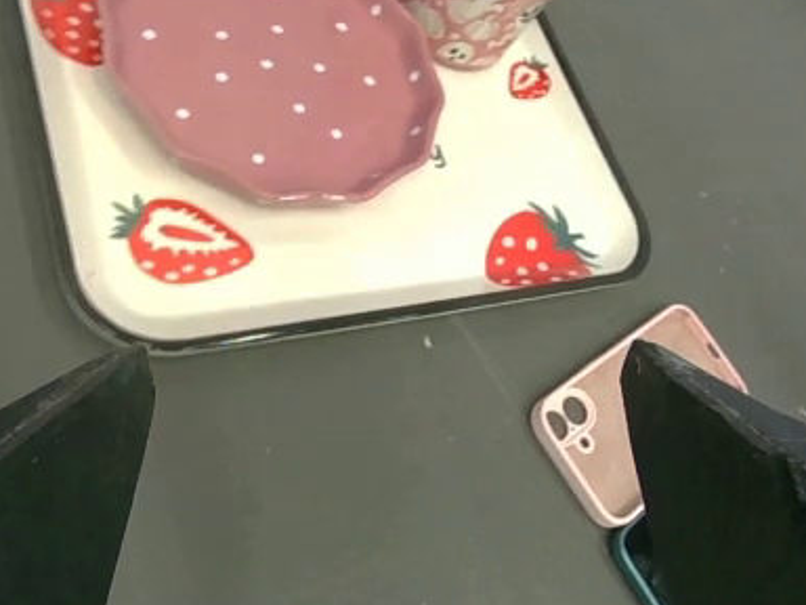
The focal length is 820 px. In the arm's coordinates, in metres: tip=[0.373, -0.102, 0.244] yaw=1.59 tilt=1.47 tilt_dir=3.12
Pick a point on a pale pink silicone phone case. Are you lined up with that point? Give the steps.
Pale pink silicone phone case: pixel (580, 421)
Where the gripper would land if lowered straight down: (161, 597)
Gap right in the picture ≈ 0.211 m
Gap up in the picture ≈ 0.110 m
Picture right, in the arm's axes = (cos(yaw), sin(yaw)) = (cos(1.59), sin(1.59)) = (-0.019, 1.000)
Picture up, in the arm's axes = (-sin(yaw), cos(yaw)) = (-1.000, -0.019)
Move = gap right * picture right + gap up * picture up = 0.211 * (-0.019, 1.000) + 0.110 * (-1.000, -0.019) = (-0.114, 0.209) m
Target = tip + move = (0.373, -0.102) + (-0.114, 0.209) = (0.259, 0.107) m
Distance to move = sqrt((-0.114)^2 + 0.209^2) = 0.238 m
Lined up (within 0.02 m)? 0.238 >= 0.02, so no
